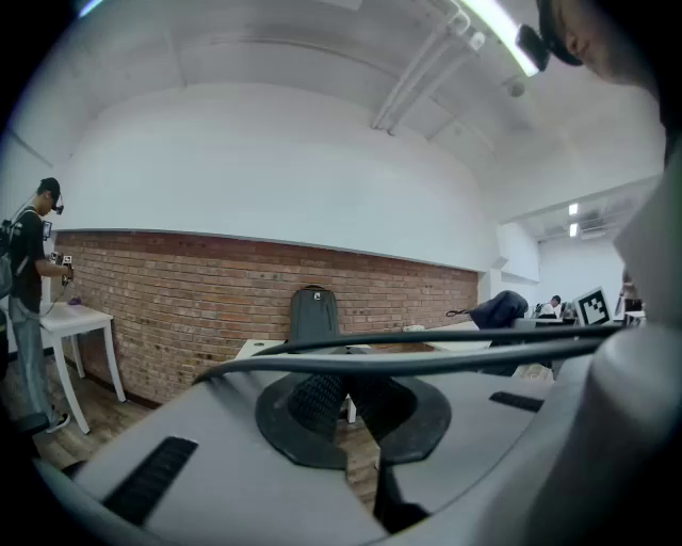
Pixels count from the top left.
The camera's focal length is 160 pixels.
> Which one is more distant from the lens: the backpack at pixel x=314, y=315 or pixel x=373, y=160?
pixel x=373, y=160
> What's the as-the-crow-flies distance from pixel x=373, y=160 to the backpack at pixel x=314, y=315, in centimeters? Number only.
131.9
> Say the depth of pixel x=243, y=262. (Unit: centimeters) Number only.
99.0
